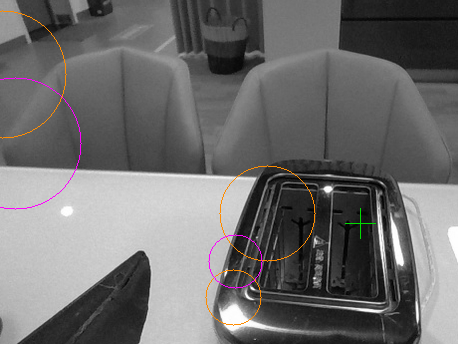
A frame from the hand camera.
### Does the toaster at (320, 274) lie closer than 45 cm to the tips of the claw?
Yep.

